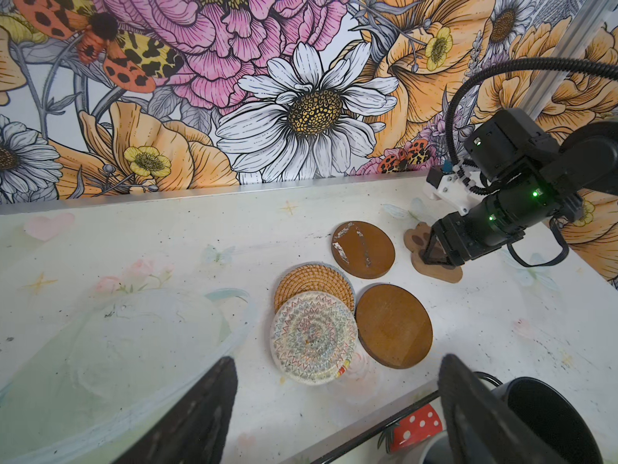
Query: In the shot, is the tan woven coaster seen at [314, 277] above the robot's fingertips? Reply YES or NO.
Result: YES
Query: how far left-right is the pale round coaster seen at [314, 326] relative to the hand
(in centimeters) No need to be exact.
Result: Left: 3 centimeters
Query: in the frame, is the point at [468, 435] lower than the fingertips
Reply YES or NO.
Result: YES
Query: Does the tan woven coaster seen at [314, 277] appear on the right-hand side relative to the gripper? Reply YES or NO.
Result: NO
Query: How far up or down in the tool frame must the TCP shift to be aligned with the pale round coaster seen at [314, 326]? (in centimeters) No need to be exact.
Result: Down: 17 centimeters
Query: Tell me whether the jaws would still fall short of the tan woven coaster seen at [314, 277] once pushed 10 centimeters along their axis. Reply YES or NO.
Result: YES
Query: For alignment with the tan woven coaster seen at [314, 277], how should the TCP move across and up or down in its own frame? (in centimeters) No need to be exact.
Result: Left: 3 centimeters, down: 15 centimeters
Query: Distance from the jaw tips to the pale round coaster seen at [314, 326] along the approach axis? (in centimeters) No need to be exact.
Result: 18 centimeters
